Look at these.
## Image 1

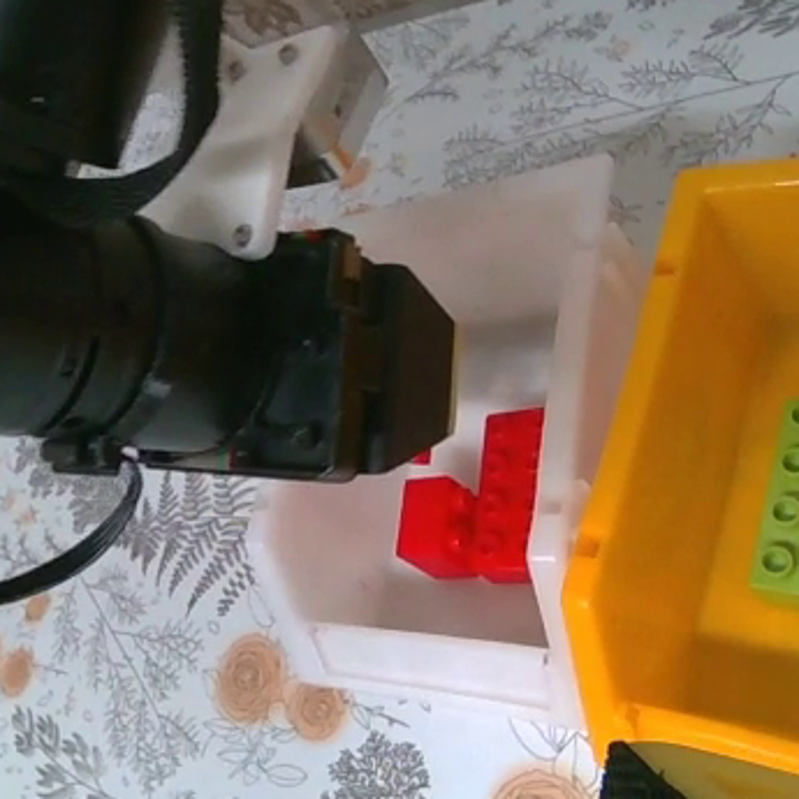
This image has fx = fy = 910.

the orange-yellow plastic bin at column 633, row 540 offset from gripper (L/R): 0.102m right.
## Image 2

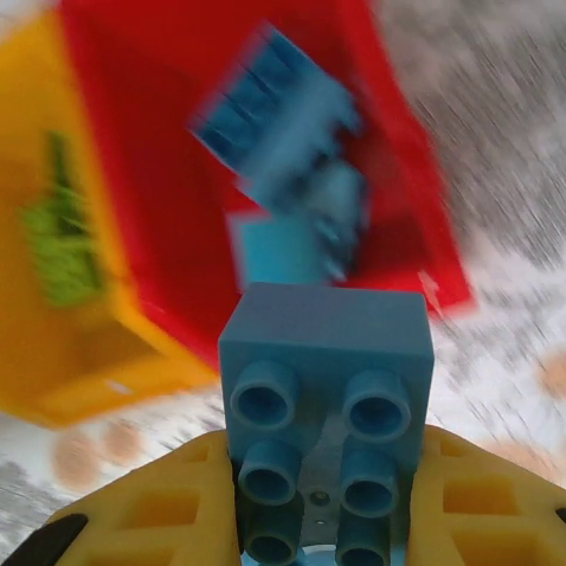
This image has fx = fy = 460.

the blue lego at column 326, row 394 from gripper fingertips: 0.031m.
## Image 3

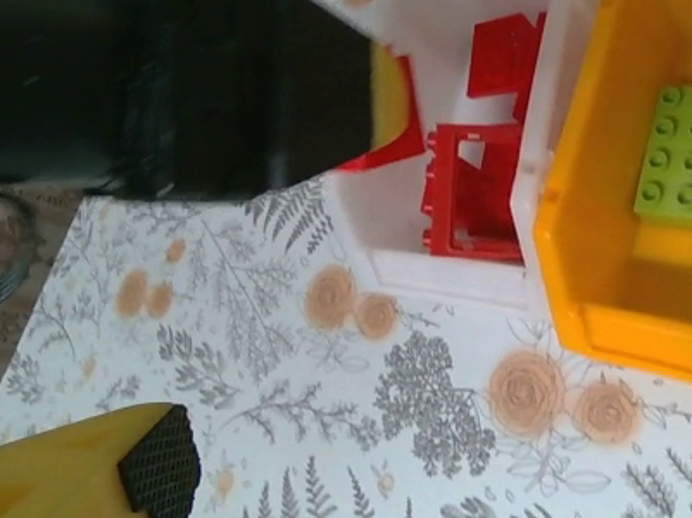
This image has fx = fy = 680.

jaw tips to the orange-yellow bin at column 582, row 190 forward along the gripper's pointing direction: 0.178m.
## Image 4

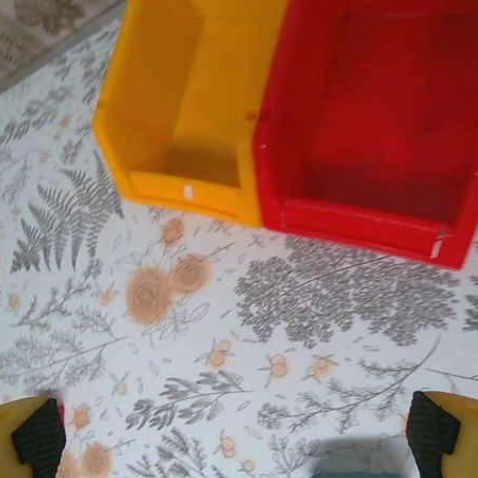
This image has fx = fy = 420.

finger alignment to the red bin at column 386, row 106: 0.108m right; 0.044m up.
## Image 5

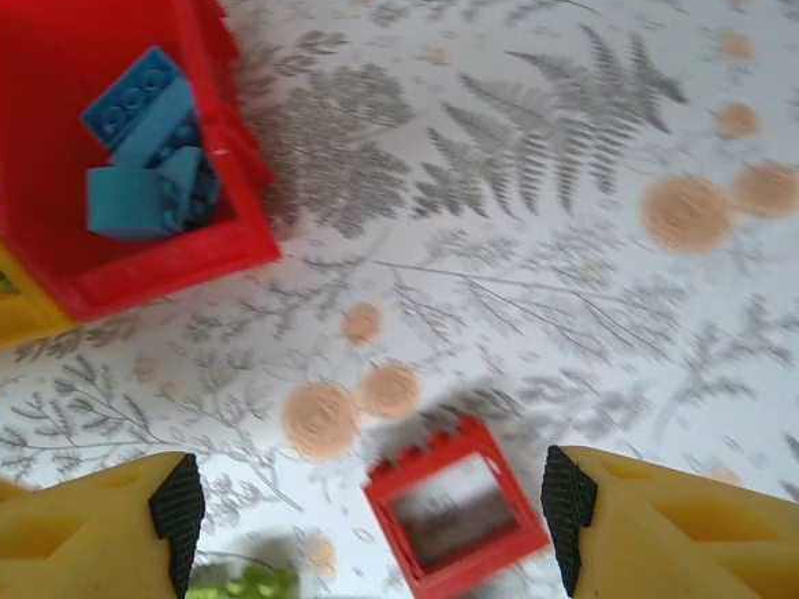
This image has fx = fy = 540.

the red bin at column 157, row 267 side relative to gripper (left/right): Left.
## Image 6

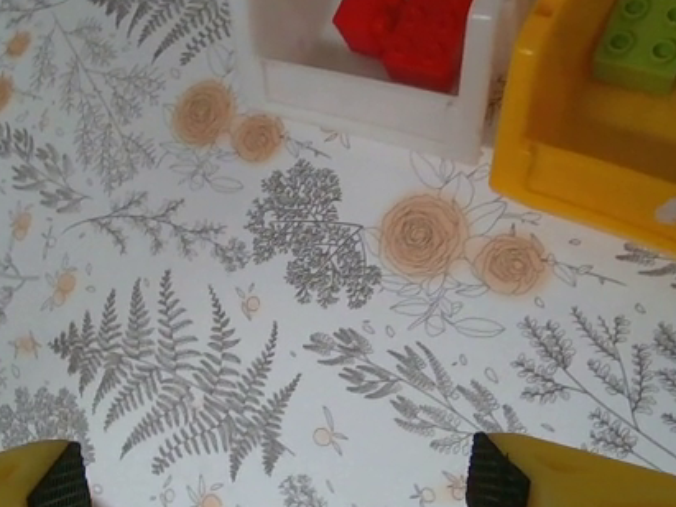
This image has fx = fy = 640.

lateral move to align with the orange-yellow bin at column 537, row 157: 0.103m right.
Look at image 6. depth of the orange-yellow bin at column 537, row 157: 0.246m.
